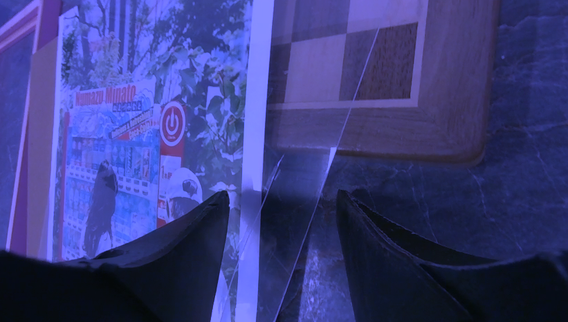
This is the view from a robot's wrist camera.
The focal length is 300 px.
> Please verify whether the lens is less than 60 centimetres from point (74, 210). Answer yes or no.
yes
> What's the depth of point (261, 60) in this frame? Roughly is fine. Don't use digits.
fifteen centimetres
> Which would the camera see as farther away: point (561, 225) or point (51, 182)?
point (51, 182)
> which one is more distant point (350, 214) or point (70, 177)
point (70, 177)
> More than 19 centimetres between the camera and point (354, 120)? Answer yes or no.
no
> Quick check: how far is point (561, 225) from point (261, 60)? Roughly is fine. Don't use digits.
fourteen centimetres
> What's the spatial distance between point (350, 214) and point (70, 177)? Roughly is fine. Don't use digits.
twenty-nine centimetres
